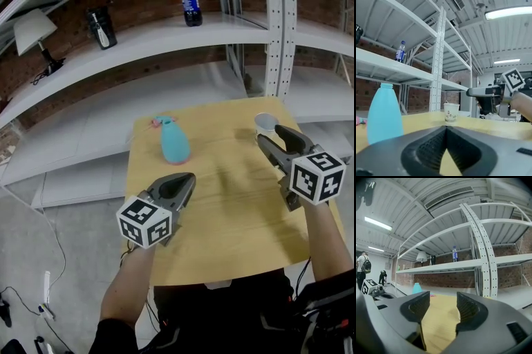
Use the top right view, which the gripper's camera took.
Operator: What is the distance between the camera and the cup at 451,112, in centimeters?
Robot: Roughly 34.2 centimeters
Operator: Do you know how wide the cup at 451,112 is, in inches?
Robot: Roughly 2.5 inches
